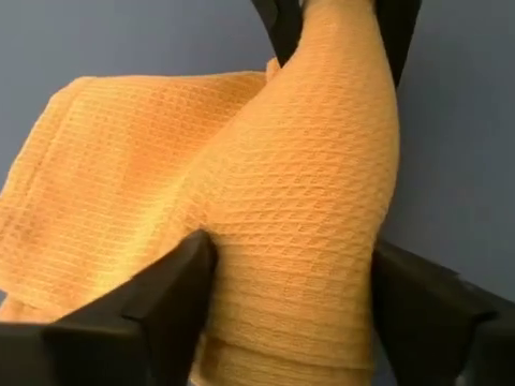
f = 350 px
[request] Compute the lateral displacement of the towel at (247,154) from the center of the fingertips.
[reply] Left: 1.2 cm
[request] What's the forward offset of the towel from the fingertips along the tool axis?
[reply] 0.6 cm
